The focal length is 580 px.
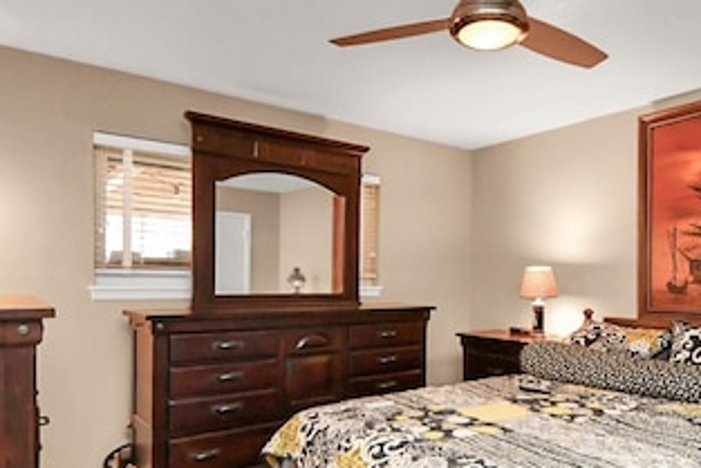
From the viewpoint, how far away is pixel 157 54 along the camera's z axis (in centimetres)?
366

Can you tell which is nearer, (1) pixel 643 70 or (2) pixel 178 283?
(1) pixel 643 70

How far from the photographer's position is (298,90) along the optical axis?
411 centimetres

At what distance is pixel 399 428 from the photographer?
2.15 m

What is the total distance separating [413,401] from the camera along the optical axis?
2.58 m

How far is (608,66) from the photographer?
3.19 meters

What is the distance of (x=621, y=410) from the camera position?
2331 mm

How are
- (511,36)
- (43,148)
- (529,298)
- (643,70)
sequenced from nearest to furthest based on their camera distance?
(511,36) < (643,70) < (43,148) < (529,298)

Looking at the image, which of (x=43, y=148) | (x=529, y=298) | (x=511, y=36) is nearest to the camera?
(x=511, y=36)

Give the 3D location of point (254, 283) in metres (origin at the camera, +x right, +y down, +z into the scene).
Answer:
(-0.61, 0.36, 4.17)

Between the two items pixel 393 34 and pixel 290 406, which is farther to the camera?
pixel 290 406

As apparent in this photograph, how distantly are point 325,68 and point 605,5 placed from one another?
169cm

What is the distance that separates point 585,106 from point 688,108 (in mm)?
718

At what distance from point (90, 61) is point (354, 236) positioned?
1962 mm

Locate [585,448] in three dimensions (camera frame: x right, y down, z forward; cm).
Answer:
(82, 75, 183)

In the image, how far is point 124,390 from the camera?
3885 mm

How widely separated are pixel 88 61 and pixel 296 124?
134cm

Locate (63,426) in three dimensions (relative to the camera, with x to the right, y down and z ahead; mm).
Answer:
(-1624, 1155, 3719)

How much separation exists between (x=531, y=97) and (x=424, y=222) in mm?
1612

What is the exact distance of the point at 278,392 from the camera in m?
3.69

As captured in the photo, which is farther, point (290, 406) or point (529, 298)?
point (529, 298)

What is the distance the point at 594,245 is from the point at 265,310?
7.99 ft

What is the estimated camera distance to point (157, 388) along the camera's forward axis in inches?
134
